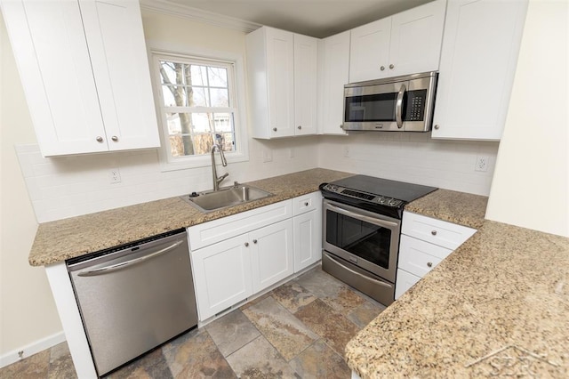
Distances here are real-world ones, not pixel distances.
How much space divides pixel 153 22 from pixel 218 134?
954 mm

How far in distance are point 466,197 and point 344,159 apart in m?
1.30

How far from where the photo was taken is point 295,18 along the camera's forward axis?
2287 millimetres

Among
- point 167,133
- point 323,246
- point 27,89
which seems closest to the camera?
point 27,89

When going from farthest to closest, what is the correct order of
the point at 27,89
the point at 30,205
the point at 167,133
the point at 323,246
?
the point at 323,246 → the point at 167,133 → the point at 30,205 → the point at 27,89

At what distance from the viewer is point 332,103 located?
2.61 m

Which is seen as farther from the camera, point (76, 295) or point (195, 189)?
point (195, 189)

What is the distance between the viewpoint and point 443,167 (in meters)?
2.23

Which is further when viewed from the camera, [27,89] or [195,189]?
[195,189]

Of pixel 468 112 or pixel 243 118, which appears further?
pixel 243 118

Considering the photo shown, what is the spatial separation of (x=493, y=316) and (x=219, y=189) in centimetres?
208

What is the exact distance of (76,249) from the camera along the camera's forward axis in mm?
1364

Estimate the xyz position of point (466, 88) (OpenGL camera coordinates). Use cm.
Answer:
(122, 68, -174)

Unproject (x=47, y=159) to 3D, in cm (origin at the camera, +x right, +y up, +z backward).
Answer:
(-155, 20, -170)

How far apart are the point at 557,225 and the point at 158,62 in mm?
2729

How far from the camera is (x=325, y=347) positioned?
5.87ft

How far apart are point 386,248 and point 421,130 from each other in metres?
0.94

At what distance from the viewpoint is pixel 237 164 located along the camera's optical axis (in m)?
2.58

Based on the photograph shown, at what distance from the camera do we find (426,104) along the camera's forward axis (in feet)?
6.17

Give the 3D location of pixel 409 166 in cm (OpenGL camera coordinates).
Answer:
(118, 21, -245)

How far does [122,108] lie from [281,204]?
4.33 feet

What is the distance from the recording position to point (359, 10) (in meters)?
2.14

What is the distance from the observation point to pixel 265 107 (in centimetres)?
238
